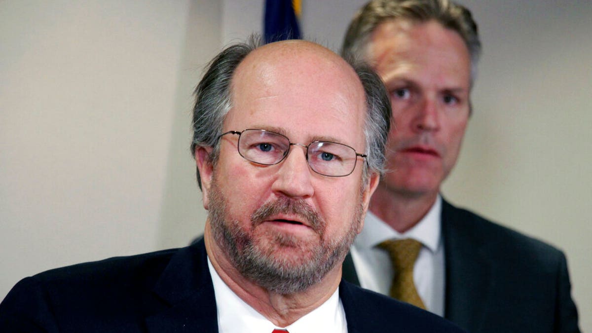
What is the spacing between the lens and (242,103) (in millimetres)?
1976

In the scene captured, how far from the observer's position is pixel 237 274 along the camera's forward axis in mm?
1940

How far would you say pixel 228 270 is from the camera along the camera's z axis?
195 cm

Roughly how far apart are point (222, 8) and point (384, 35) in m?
0.73

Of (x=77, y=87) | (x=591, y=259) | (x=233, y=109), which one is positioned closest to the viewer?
(x=233, y=109)

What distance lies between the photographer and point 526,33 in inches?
150

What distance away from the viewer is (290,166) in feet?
6.00

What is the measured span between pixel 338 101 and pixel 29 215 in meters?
1.26

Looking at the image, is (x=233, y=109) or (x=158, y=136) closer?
(x=233, y=109)

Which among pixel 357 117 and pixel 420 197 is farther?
pixel 420 197

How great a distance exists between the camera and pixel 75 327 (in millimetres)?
1772

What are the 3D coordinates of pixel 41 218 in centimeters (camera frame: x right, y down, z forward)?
(-88, 18, 269)

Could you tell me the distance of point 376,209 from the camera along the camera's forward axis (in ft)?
9.77

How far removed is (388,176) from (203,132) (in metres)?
1.05

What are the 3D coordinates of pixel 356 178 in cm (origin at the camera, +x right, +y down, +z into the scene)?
(16, 3, 199)

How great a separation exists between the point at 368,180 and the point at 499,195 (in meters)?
1.87

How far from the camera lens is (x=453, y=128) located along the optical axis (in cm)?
298

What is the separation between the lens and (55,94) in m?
2.75

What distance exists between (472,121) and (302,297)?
7.04 ft

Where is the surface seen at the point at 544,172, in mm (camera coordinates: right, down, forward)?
(1185, 31, 3721)

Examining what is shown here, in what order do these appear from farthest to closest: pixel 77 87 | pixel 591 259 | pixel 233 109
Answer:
pixel 591 259 > pixel 77 87 > pixel 233 109

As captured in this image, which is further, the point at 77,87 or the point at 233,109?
the point at 77,87

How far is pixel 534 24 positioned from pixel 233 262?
2.48m
